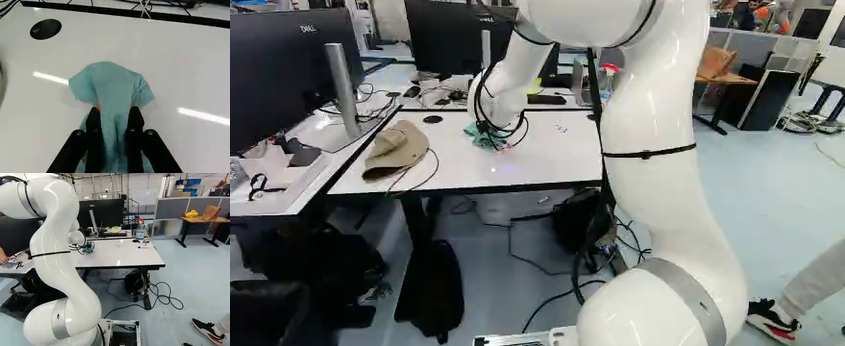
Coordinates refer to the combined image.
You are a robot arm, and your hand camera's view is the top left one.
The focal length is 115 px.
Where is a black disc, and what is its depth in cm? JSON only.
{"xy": [46, 29], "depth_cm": 31.7}
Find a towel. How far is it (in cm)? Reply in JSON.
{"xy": [113, 84], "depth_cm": 15.4}
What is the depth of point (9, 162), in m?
0.171
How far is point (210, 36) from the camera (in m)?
0.277
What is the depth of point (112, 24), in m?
0.315
